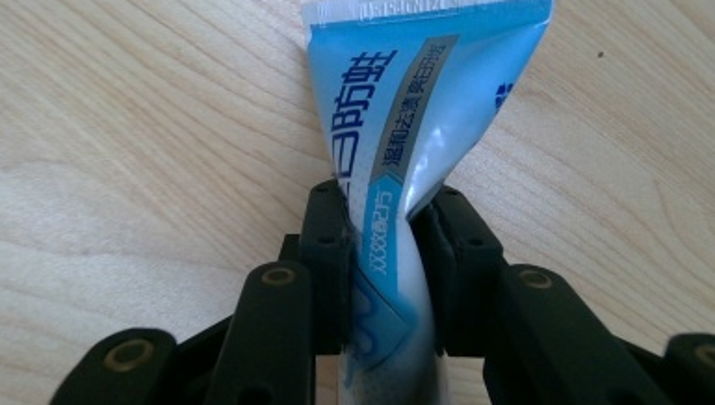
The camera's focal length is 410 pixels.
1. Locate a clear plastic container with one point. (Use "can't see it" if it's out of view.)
can't see it
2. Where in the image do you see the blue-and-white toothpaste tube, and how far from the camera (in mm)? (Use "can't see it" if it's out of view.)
(413,173), 77mm
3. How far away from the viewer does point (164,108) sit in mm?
It's 110mm away.
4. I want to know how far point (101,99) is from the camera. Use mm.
Maybe 107mm.
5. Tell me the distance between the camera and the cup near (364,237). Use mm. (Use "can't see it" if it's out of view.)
can't see it
